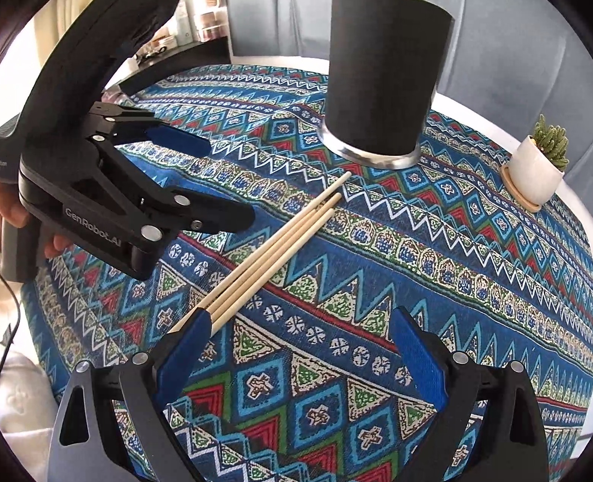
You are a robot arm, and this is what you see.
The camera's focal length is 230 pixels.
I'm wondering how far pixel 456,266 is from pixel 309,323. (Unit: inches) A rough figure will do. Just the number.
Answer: 5
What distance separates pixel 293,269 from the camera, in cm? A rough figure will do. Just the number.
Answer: 15
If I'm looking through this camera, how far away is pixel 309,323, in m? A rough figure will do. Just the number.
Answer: 0.13
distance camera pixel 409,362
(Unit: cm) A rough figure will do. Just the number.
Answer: 8
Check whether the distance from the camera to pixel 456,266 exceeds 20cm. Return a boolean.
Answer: false
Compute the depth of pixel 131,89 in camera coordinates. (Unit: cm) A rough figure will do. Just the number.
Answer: 35
